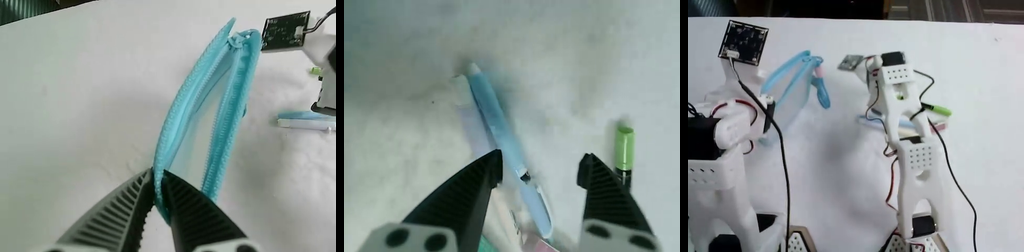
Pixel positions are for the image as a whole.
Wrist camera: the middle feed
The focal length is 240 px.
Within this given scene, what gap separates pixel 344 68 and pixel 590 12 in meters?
0.141

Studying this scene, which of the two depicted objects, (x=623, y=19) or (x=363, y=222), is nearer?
(x=623, y=19)

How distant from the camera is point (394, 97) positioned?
0.474 ft

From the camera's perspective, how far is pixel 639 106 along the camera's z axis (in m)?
0.140

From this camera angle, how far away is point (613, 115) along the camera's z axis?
5.63 inches

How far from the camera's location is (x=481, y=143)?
0.157 meters

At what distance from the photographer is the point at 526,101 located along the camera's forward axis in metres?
0.143

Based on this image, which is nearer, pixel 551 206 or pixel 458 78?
pixel 458 78

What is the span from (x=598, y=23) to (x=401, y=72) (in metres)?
0.113

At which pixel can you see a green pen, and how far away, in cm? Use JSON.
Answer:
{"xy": [624, 147], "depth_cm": 15.0}

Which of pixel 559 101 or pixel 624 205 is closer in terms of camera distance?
pixel 624 205

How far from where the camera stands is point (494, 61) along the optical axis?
0.439 feet

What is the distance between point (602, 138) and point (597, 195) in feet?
0.199

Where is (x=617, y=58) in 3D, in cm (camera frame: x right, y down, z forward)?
(5.5, -3.7, 13.0)

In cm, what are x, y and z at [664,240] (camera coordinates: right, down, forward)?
(11.4, 8.9, 18.2)

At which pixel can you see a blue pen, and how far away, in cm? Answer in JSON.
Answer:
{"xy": [502, 136], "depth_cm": 15.3}

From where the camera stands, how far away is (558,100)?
0.465ft

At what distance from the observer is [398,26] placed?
0.131 m

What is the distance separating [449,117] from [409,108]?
0.025 m

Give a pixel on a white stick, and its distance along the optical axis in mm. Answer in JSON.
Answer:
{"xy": [467, 105], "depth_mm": 146}
